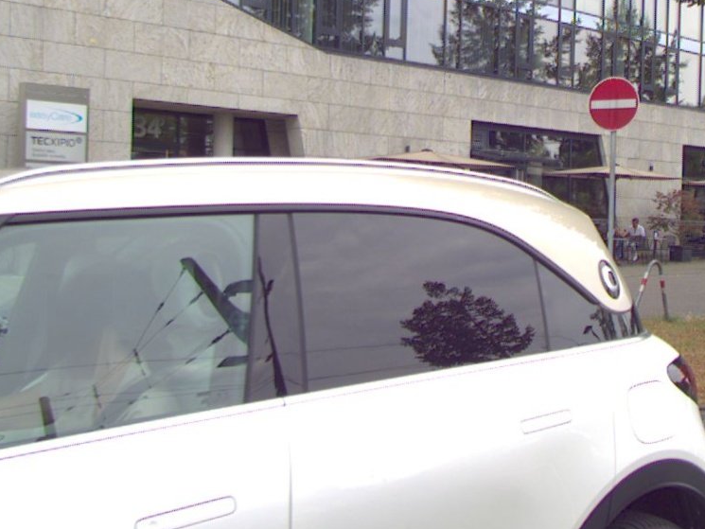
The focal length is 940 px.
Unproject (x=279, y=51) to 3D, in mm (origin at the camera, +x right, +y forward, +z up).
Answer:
(-1622, 21184, 4654)

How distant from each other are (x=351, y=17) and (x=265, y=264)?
2178cm

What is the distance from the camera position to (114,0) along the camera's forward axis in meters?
18.9

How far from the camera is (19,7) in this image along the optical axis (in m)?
17.9

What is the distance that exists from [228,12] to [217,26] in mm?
425

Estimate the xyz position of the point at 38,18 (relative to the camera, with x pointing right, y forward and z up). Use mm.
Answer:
(-5937, 18093, 4516)

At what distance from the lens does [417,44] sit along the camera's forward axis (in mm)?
28580

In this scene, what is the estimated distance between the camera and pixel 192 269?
7.26 ft

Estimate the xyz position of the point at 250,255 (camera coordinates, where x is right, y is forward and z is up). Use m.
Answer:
(-0.22, 2.06, 0.02)

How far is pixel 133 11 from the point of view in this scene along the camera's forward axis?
19.2m

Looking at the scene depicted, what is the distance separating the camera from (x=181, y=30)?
780 inches

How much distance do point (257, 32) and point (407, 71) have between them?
4332 millimetres

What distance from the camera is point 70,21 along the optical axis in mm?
18448

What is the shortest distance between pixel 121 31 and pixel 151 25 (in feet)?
2.21

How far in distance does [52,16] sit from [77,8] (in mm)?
521

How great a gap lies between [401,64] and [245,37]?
4.43m

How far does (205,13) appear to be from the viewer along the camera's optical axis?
20.1 m

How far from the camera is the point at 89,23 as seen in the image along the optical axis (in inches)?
735
